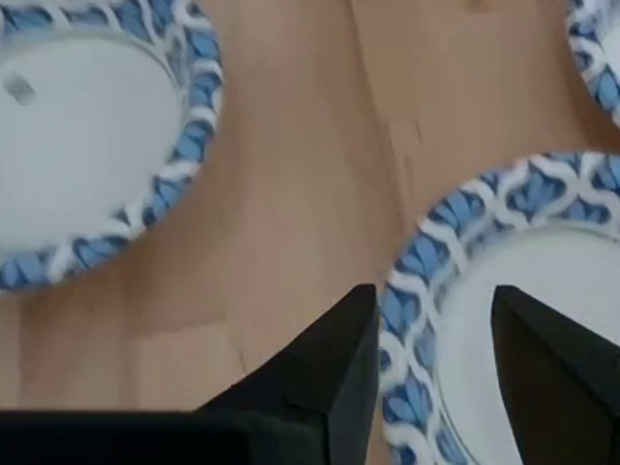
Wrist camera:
How far does the blue-and-white rimmed bowl at 578,226 sit to either side of the jaws?
Right by 8.3 centimetres.

How far to go forward till I'm level with the blue-and-white rimmed bowl at 578,226?
About 13.7 centimetres.

